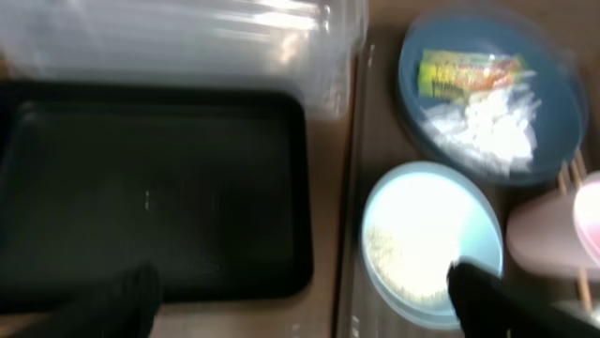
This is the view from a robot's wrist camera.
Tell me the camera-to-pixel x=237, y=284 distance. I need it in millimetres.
254 millimeters, roughly.

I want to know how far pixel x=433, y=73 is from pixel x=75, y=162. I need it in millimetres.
approx 362 millimeters

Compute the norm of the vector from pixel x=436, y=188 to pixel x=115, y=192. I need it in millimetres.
They're about 282 millimeters apart.

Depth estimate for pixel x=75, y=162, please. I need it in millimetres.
About 265 millimeters from the camera.

